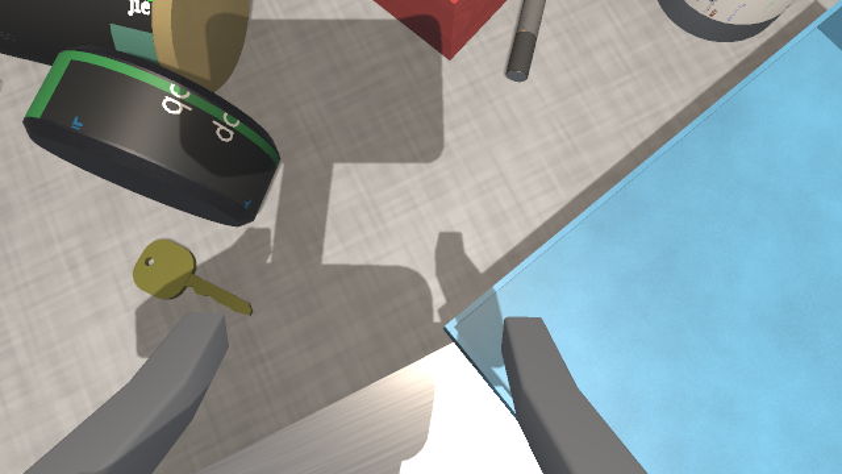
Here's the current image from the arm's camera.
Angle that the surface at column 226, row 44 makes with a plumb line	0°
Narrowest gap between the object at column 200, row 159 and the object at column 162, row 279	1.4 centimeters
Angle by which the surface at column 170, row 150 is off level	34°
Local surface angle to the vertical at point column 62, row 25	34°
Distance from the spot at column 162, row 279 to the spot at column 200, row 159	8.4 centimeters
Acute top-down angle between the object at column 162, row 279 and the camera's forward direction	62°
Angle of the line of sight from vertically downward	12°
